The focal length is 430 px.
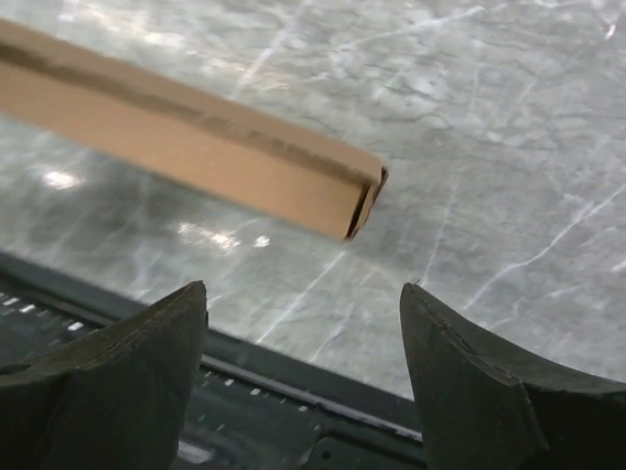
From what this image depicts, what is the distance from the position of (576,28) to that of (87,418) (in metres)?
0.330

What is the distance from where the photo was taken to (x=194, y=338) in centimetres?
13.2

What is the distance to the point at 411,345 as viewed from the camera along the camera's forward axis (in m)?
0.130

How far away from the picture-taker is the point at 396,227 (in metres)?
0.297

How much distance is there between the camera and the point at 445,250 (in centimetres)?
29.8

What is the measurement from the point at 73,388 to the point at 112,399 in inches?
0.57

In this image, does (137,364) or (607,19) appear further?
(607,19)

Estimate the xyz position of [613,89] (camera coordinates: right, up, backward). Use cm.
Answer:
(19.4, 9.4, -27.6)

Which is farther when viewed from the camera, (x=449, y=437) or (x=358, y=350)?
(x=358, y=350)

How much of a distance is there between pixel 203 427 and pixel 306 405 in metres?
0.081

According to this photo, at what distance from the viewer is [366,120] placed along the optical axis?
288 millimetres

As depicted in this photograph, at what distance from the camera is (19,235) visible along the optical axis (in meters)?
0.315

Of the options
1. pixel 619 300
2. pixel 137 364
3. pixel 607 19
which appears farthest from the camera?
pixel 619 300

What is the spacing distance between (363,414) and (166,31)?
303mm

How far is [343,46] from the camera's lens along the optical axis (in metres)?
0.283

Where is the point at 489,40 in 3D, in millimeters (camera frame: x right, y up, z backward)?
(114, 125, -277)

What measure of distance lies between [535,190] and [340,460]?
239 millimetres

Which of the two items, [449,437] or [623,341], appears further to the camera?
[623,341]

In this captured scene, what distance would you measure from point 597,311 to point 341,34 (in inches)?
10.17

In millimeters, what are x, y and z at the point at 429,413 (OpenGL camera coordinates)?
(30, -45, -109)

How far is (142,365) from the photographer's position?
0.311 feet

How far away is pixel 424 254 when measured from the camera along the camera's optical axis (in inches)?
11.76

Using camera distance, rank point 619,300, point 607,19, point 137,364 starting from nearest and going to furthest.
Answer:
1. point 137,364
2. point 607,19
3. point 619,300
